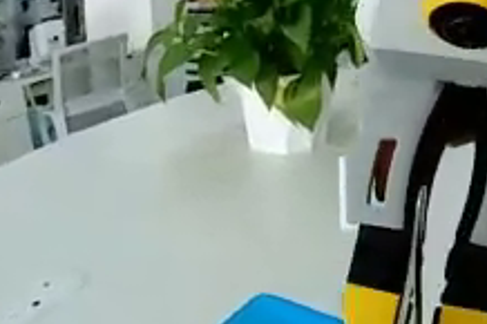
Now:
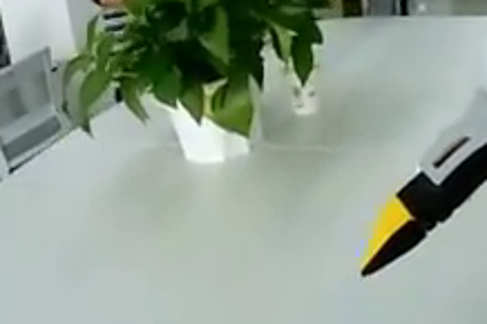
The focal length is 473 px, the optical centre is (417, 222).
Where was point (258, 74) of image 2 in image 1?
[331, 76]
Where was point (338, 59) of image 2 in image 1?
hidden
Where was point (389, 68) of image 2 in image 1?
hidden
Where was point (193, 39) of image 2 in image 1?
[276, 29]
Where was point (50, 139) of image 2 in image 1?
[114, 121]
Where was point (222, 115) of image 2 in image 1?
[291, 105]
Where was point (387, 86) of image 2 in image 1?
hidden
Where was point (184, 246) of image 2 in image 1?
[234, 215]
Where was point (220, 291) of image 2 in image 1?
[261, 256]
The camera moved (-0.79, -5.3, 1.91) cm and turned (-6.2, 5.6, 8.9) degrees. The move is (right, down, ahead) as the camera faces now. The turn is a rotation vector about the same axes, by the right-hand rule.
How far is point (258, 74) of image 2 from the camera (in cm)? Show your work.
In image 1: (331, 76)
Lens distortion: too large to triangulate
Depth by eye: about 57.4 cm
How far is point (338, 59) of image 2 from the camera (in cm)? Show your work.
In image 1: hidden, so can't triangulate
Depth by eye: about 113.1 cm
